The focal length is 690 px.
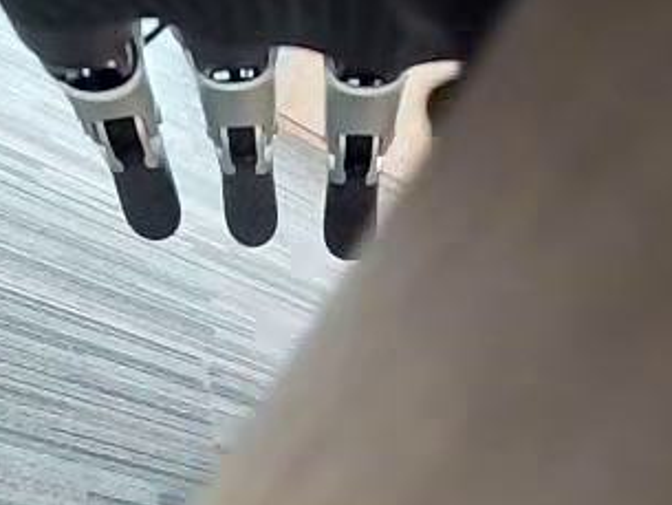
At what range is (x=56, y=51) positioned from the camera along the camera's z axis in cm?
9.7

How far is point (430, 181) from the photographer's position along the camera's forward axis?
0.072m

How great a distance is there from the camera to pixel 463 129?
0.230ft

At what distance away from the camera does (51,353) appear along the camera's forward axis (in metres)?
0.728

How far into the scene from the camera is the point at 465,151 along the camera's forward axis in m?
0.069

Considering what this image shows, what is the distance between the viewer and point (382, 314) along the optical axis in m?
0.071

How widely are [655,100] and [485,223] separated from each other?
1.5 cm

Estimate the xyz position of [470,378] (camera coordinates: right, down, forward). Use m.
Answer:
(0.012, 0.011, 0.062)

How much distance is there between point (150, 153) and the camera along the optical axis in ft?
0.499

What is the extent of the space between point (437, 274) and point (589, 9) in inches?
0.94

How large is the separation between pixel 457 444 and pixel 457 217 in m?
0.021

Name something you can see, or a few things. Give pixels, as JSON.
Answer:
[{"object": "wood panel", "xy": [609, 481]}]

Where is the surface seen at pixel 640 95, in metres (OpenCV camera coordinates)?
(0.023, -0.011, 0.059)

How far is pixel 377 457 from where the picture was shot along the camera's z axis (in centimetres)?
6.6
